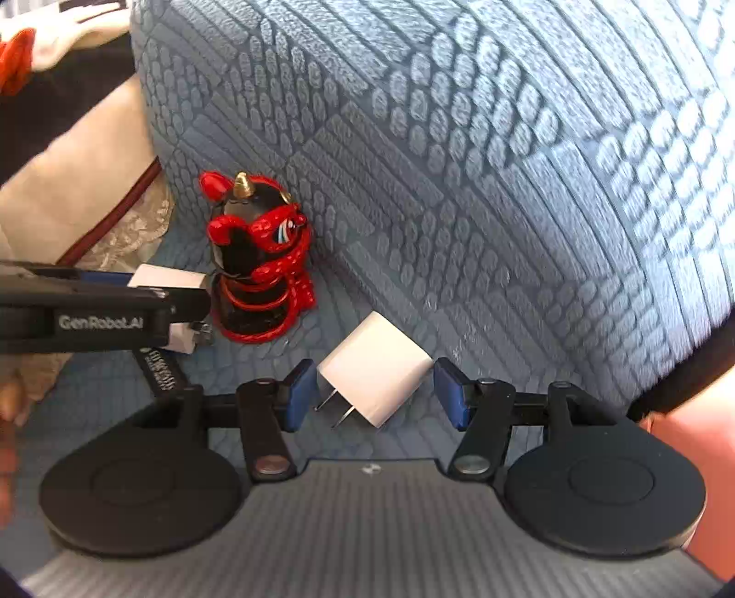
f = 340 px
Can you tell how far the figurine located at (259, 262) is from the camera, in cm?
17.1 cm.
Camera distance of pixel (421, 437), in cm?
16.1 cm.
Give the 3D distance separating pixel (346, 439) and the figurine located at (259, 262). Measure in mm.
102 mm.
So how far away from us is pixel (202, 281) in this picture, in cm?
19.7 cm.
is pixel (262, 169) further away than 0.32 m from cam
No.
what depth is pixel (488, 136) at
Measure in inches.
4.5 in.
